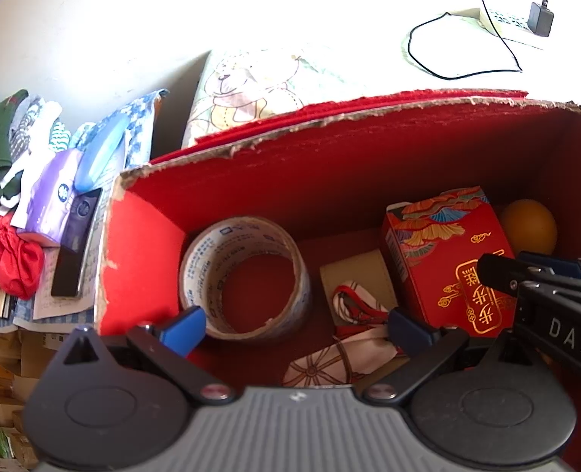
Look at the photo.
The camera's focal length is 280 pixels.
Input: Can you tell how far the spot at pixel (510,379) is from the camera? Roughly is fine. Say it as you would aloud.
Output: Five centimetres
Input: How much distance separates the camera from the spot at pixel (412,34)? Roughly is fine. Say it as you would aloud.
Output: Thirty-four centimetres
Input: Tell me the distance from the viewpoint to the spot at pixel (300,299). Roughly is fine. Say it as you would aloud.
Output: Sixteen centimetres
Input: Taking depth into account, what's the distance between the spot at pixel (423,75) and the spot at pixel (480,225)? Roughly is fine. Say it as you would aloud.
Output: Twenty-four centimetres
